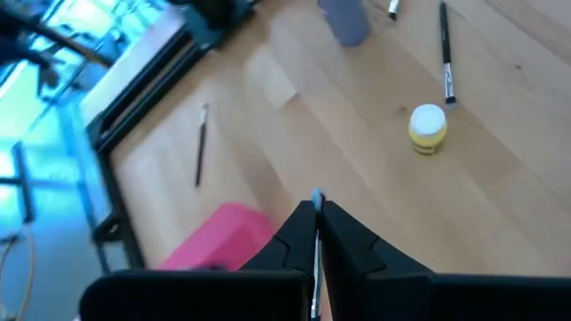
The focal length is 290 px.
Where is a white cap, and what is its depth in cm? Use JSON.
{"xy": [429, 116], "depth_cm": 24.5}
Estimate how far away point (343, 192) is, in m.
0.367
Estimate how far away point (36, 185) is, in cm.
227.4
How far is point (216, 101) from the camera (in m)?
0.484
